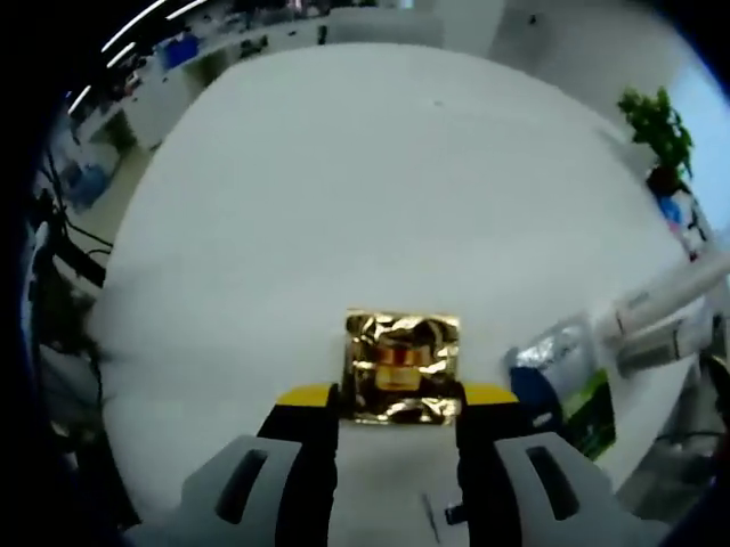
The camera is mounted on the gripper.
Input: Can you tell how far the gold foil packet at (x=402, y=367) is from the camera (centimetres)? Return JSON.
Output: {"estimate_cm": 11.3}
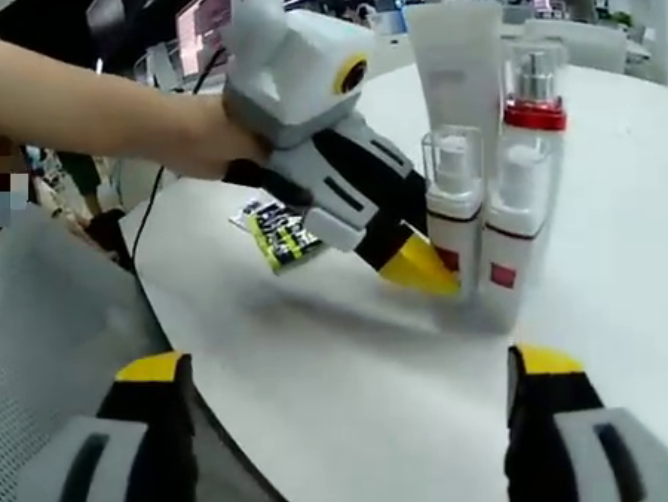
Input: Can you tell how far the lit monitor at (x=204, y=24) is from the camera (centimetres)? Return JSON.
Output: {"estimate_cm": 53.8}
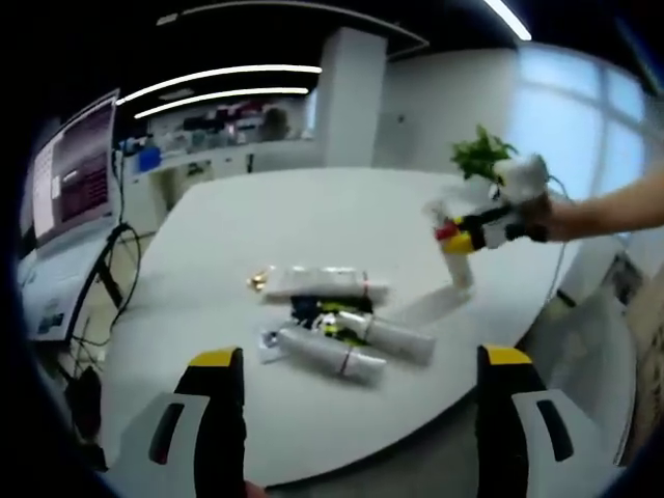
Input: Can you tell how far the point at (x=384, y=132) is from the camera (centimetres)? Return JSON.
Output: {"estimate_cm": 323.7}
